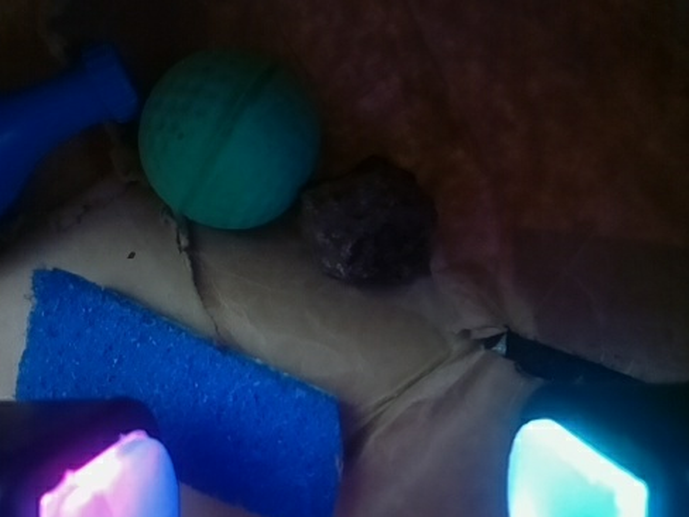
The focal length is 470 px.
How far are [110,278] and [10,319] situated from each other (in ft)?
0.083

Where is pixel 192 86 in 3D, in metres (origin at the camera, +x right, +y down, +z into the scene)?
(-0.033, -0.037, 0.100)

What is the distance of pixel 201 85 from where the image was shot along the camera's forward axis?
0.100 m

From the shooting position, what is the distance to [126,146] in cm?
11.8

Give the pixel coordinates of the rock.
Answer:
(369, 222)

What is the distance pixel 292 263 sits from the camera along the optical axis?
0.378ft

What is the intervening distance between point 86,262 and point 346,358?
0.068 metres

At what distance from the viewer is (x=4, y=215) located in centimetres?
10.9

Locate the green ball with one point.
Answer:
[229, 137]

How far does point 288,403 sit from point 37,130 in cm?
8.4

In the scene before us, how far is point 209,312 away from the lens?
110 mm

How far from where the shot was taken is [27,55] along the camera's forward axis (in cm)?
12.0

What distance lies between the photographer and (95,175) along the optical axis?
0.383 feet

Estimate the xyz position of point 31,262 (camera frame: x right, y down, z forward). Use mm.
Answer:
(-77, 1, 109)

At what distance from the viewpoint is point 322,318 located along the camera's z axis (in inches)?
4.39

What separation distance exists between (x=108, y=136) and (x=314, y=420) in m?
0.090

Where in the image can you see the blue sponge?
(175, 394)
